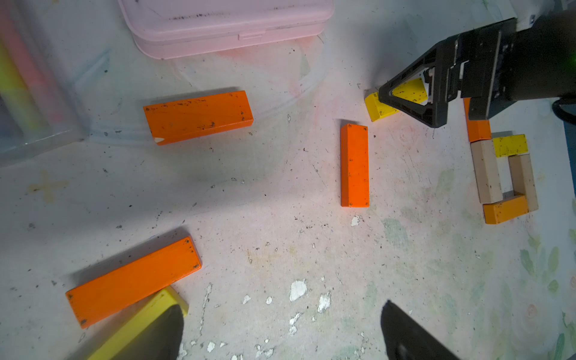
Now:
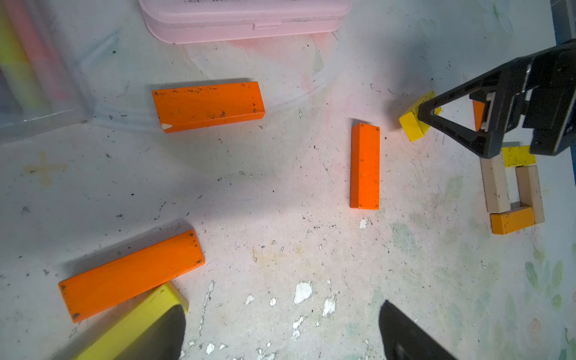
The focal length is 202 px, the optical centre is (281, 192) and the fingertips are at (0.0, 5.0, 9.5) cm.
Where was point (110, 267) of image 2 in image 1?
[113, 275]
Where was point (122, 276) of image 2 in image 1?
[124, 283]
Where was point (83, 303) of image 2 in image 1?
[90, 310]
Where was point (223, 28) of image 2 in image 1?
[209, 41]
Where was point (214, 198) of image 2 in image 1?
[208, 205]
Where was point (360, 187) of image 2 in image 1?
[350, 186]
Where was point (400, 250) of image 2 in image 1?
[393, 244]
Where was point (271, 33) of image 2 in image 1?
[256, 41]
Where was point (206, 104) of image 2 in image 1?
[195, 116]
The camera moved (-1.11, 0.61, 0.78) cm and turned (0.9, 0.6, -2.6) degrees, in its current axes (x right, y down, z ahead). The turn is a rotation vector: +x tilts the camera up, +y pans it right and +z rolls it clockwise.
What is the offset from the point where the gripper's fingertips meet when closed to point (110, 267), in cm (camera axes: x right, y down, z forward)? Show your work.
In image 1: (113, 275)
Lens distortion: small
With the camera's turn undone = (113, 275) rotated by (-0.9, -0.6, 2.6) degrees = (105, 272)
Disparity in x = 105 - 110 = -5 px, too small to triangulate
Estimated depth ≈ 14.6 cm
Right of the camera ≈ -12.3 cm
Down from the camera ≈ 5.0 cm
From the fingertips = (right, down, depth) - fingertips = (-12.3, 5.0, 14.6) - (0.0, 5.0, 9.5) = (-12.3, 0.0, 5.1) cm
If I closed now, would that point be between the fingertips? no
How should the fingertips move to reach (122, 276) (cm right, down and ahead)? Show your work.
In image 1: (124, 283)
Lens distortion: small
With the camera's turn undone = (124, 283) rotated by (-0.9, -0.6, 2.6) degrees = (115, 280)
Disparity in x = 115 - 122 = -7 px, too small to triangulate
Estimated depth ≈ 14.8 cm
Right of the camera ≈ -11.6 cm
Down from the camera ≈ 5.7 cm
From the fingertips = (right, down, depth) - fingertips = (-11.6, 5.7, 14.8) - (0.0, 5.0, 9.5) = (-11.6, 0.7, 5.3) cm
If I closed now, would that point be between the fingertips? no
